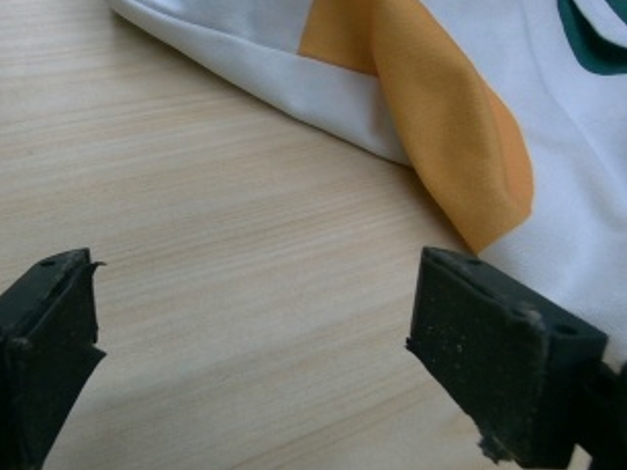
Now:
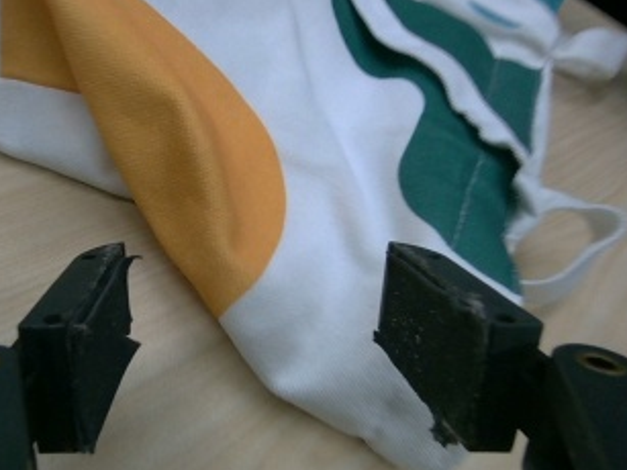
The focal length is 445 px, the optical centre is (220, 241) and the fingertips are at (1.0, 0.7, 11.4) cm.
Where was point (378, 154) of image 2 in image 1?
[616, 137]
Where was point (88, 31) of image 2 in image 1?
[404, 16]
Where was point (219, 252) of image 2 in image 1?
[497, 192]
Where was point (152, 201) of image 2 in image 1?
[426, 153]
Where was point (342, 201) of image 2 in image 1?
[585, 171]
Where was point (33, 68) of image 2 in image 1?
[324, 49]
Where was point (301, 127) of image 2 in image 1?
[540, 108]
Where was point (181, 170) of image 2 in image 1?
[461, 127]
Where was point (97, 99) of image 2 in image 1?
[397, 69]
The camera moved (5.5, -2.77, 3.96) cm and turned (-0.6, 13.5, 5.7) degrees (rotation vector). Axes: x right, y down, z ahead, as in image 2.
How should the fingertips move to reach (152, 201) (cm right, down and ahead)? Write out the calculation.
Same point in image 1: (426, 153)
Lens distortion: small
Corrected for the turn = (426, 153) rotated by (0.6, -13.5, -5.7) degrees = (301, 141)
Parallax in x = 301 − 152 = 149 px
Pixels from centre = 301 − 220 = 81 px
Depth = (focal length × move right − pixels from centre × move ahead) ÷ parallax = (445 × 5.5 − 81 × 3.96) ÷ 149 = (2447.5 − 320.76) ÷ 149 = 2126.74 ÷ 149 = 14.3 cm
Right of the camera = (x − centre x) × depth ÷ focal length = (152 − 220) × 14.3 ÷ 445 = -2.2 cm
Down from the camera = (y − centre y) × depth ÷ focal length = (201 − 241) × 14.3 ÷ 445 = -1.3 cm
From the fingertips = (right, down, depth) − fingertips = (-2.2, -1.3, 14.3) − (1.0, 0.7, 11.4) = (-3.2, -2.0, 2.9) cm
Between the fingers? no
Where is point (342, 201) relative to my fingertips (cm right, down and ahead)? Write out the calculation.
Same point in image 1: (585, 171)
Lens distortion: small
Corrected for the turn = (585, 171) rotated by (0.6, -13.5, -5.7) degrees = (429, 150)
Parallax in x = 429 − 342 = 87 px
Pixels from centre = 429 − 220 = 209 px
Depth = (focal length × move right − pixels from centre × move ahead) ÷ parallax = (445 × 5.5 − 209 × 3.96) ÷ 87 = (2447.5 − 827.64) ÷ 87 = 1619.86 ÷ 87 = 18.6 cm
Right of the camera = (x − centre x) × depth ÷ focal length = (342 − 220) × 18.6 ÷ 445 = 5.1 cm
Down from the camera = (y − centre y) × depth ÷ focal length = (201 − 241) × 18.6 ÷ 445 = -1.7 cm
From the fingertips = (right, down, depth) − fingertips = (5.1, -1.7, 18.6) − (1.0, 0.7, 11.4) = (4.1, -2.4, 7.2) cm
Between the fingers? no
